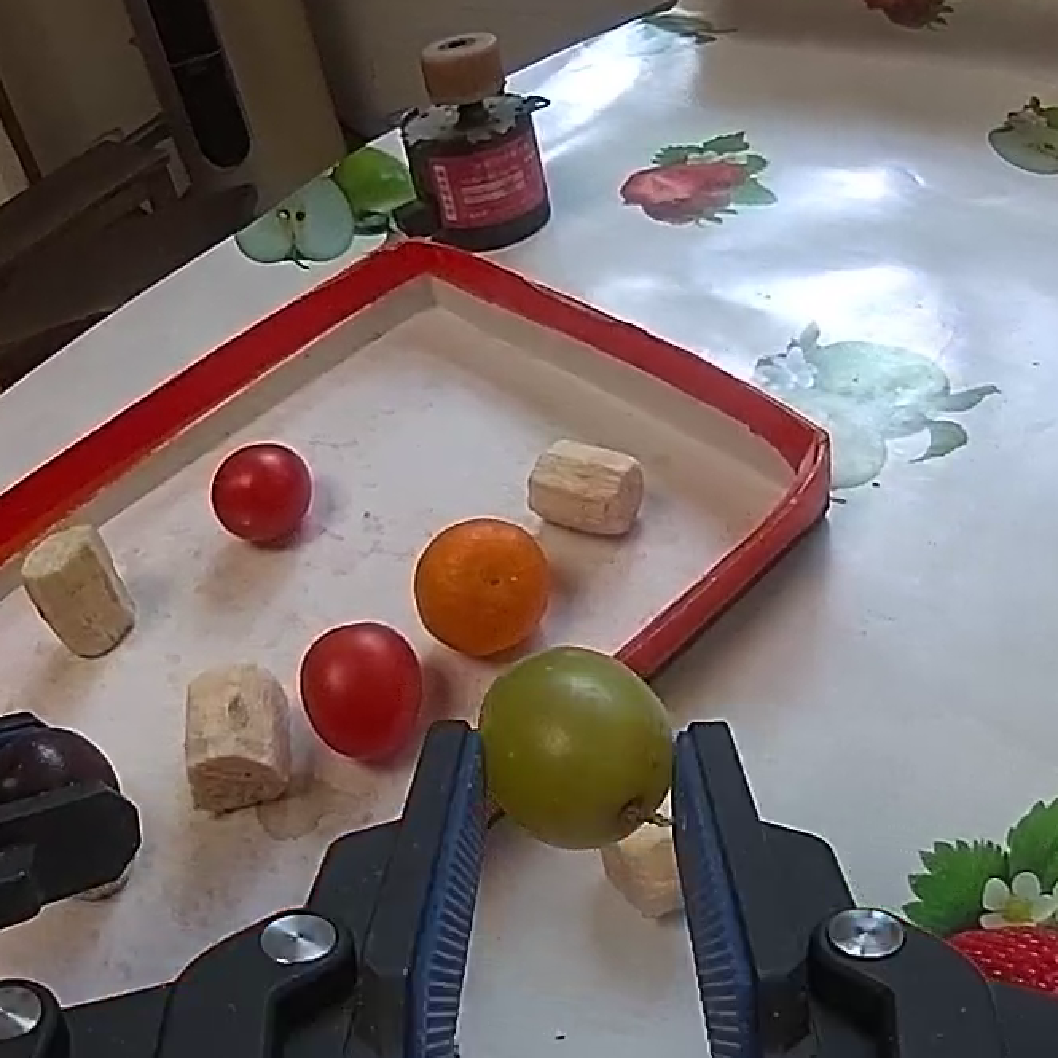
> Which sideways nudge to the green fruit near (576, 727) is the risky one with the tomato near (364, 670) nearby, left or right from the camera's view?
left
> Does the tomato near (364, 670) fail to be nearer the lens than the green fruit near (576, 727)?
yes
> With pixel x increasing to the right, is the tomato near (364, 670)'s x-coordinate minus the image centre's x negative or positive?
negative
